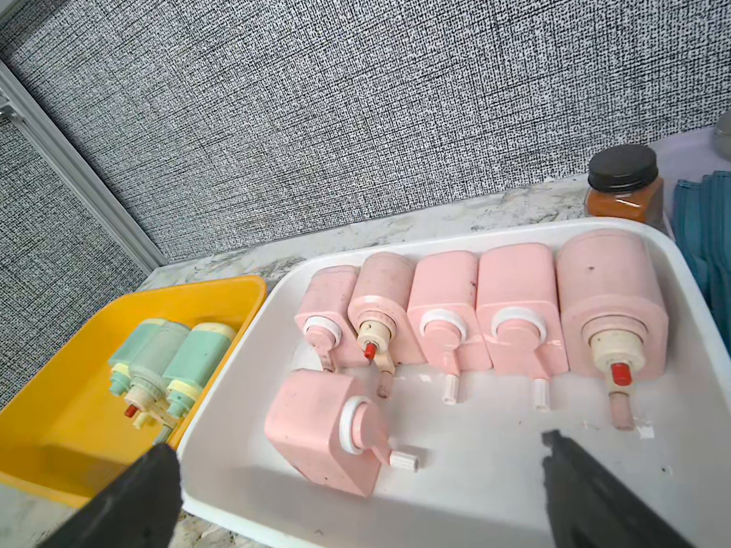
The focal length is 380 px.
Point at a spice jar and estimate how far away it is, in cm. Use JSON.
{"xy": [625, 194], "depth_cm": 27.8}
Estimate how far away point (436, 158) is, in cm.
55.8
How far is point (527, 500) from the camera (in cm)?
24.1
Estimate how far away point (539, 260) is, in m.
0.280
